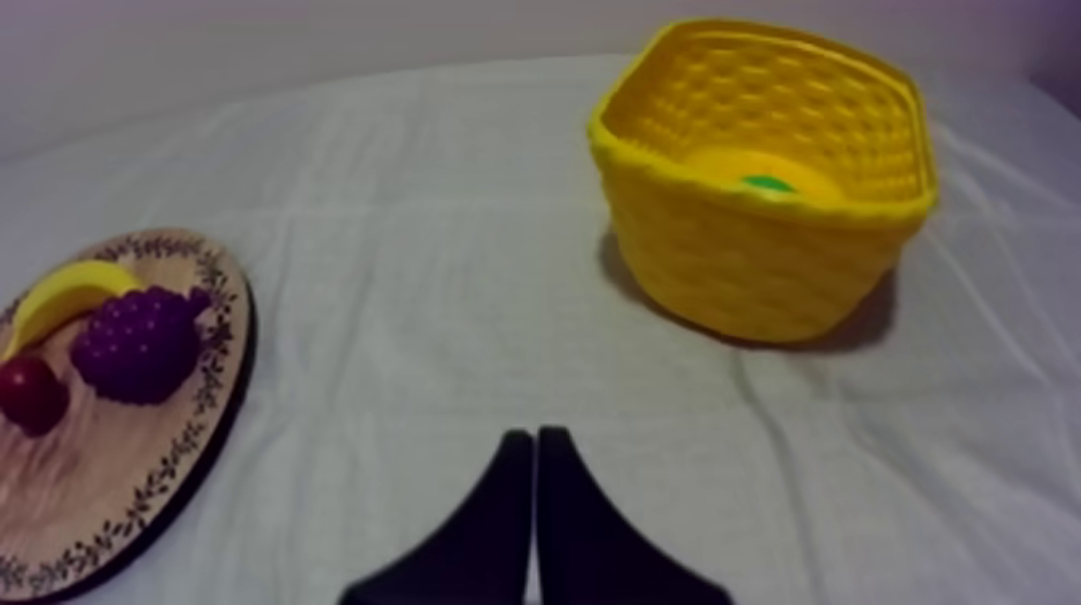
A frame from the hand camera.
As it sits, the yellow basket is 10.4 cm tall.
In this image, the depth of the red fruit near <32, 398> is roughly 28.7 cm.
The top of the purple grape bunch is 5.1 cm above the work surface.
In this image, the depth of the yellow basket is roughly 35.4 cm.
